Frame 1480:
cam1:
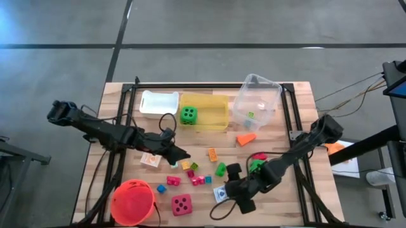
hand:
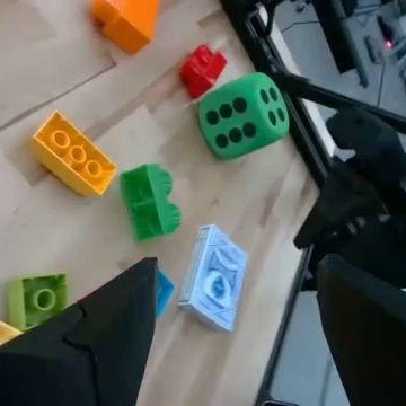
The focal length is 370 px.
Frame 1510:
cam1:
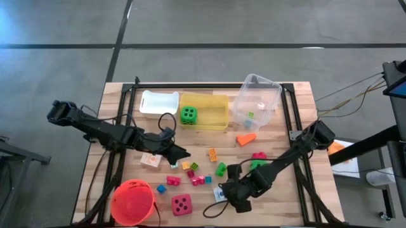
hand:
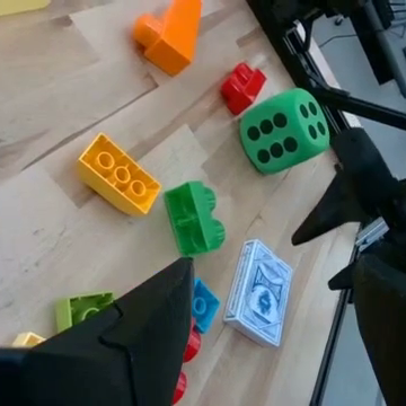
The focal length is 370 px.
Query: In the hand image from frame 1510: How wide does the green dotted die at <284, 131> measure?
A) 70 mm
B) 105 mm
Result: B)
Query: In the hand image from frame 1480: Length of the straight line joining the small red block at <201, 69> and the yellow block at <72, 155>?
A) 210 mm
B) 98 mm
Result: A)
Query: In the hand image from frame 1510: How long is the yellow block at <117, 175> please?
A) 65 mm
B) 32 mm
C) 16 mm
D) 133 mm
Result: A)
